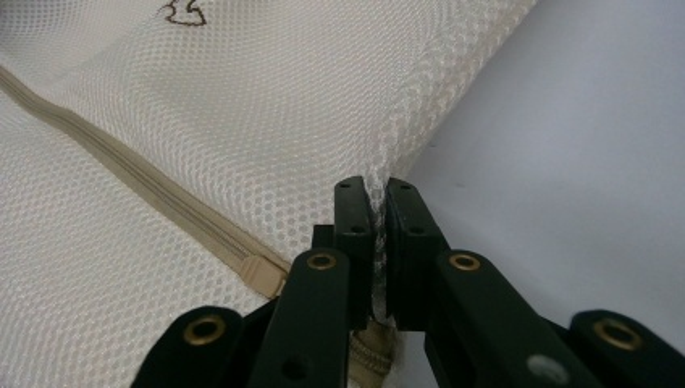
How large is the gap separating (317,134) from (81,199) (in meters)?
0.121

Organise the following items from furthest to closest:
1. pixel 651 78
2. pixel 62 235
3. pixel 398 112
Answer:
pixel 62 235 → pixel 651 78 → pixel 398 112

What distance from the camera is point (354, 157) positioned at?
130 mm

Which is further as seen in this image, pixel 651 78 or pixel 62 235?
pixel 62 235

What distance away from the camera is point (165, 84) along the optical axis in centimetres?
18.6

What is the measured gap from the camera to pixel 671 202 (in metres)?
0.114

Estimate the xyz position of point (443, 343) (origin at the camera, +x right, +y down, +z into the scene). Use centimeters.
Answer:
(2.0, 3.0, 7.0)

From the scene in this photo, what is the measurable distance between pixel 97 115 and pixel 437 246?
0.200m

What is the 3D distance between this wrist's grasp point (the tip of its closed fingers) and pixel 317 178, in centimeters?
3.1

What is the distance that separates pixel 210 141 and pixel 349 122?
2.55 inches

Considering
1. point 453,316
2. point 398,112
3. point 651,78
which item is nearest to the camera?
point 453,316

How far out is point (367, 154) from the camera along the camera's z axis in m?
0.119

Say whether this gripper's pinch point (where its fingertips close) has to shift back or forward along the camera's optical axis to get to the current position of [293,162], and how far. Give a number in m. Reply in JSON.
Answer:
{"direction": "forward", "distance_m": 0.032}

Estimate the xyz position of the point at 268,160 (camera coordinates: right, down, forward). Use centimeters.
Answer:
(-3.0, -1.4, 14.6)

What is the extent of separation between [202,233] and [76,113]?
0.423 feet

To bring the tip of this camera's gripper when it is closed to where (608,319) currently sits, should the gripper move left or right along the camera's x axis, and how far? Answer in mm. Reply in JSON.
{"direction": "right", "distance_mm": 35}

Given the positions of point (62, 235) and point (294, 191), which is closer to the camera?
point (294, 191)

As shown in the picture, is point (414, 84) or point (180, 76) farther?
point (180, 76)

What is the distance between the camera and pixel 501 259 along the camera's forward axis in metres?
0.118

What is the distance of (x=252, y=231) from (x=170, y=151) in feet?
0.235

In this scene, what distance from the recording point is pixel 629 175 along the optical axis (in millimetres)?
121

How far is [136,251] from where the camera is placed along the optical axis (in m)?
0.143

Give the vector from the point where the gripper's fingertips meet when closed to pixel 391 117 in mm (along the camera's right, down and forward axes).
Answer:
(8, -32, 5)

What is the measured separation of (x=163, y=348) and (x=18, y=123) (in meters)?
0.238

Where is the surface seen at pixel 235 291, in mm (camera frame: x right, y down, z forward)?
(-35, 33, 116)

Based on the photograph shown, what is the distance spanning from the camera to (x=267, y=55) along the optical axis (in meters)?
0.187

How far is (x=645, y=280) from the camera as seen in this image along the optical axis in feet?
0.346
